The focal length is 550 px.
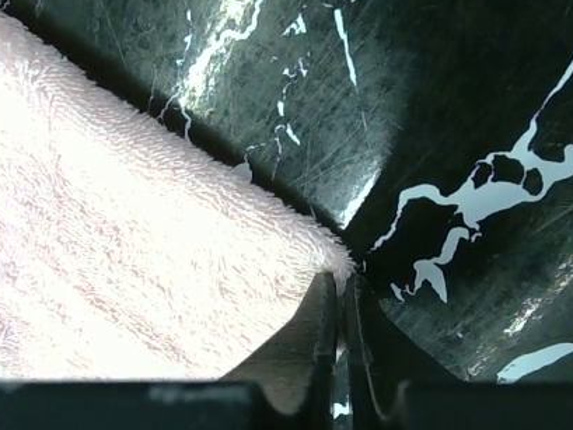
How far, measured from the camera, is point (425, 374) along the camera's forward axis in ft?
0.26

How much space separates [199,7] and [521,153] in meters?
0.08

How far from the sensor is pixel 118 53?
0.15 metres

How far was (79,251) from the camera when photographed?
0.574 feet

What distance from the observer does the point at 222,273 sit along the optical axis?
16.0cm

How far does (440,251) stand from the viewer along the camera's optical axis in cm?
13.8

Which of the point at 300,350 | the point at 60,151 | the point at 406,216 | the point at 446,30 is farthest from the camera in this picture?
the point at 60,151

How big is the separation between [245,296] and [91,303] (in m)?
0.06

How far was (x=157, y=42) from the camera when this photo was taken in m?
0.14

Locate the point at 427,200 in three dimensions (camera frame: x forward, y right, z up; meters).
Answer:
(0.133, 0.035, 0.003)

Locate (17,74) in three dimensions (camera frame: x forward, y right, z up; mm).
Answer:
(155, -72, 38)

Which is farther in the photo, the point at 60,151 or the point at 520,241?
the point at 60,151

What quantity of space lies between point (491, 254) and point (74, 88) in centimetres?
11.8

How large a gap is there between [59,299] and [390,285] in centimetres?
10.9

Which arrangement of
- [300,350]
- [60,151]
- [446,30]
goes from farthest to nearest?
1. [60,151]
2. [446,30]
3. [300,350]

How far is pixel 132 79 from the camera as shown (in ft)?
0.49

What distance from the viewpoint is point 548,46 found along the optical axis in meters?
0.11

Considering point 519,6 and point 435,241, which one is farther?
point 435,241

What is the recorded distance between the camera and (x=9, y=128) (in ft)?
0.54

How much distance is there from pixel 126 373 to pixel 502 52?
0.505ft

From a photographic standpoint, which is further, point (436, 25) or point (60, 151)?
point (60, 151)

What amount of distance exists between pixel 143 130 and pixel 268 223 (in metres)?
0.04

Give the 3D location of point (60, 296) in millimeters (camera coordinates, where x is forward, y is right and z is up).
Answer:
(186, -73, -26)
